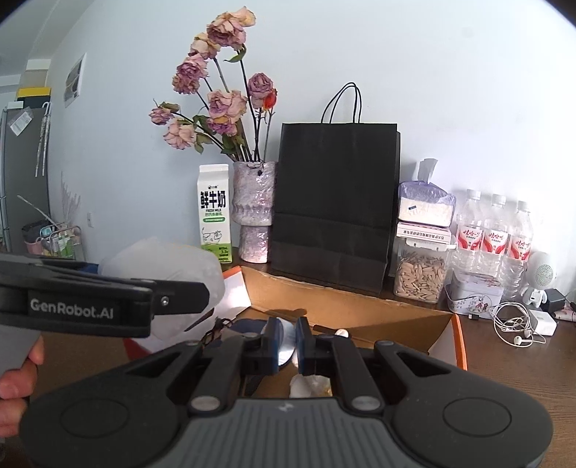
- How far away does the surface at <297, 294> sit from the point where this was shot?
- 38.9 cm.
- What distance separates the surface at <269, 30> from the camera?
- 62.0 cm.
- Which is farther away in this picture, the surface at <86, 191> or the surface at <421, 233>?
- The surface at <86, 191>.
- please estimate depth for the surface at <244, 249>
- 66.3 cm.
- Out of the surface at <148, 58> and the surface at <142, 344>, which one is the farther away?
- The surface at <148, 58>.
